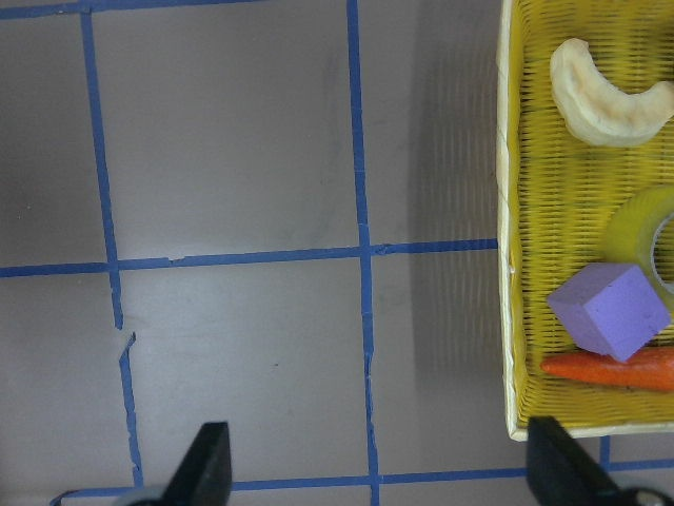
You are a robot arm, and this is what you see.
If the yellow tray @ (562,187) were shoved to the right across the picture, would it head toward the edge or the middle?
the edge

Does the left side of the frame lie nearer to the yellow tray @ (562,187) than the right side does?
no

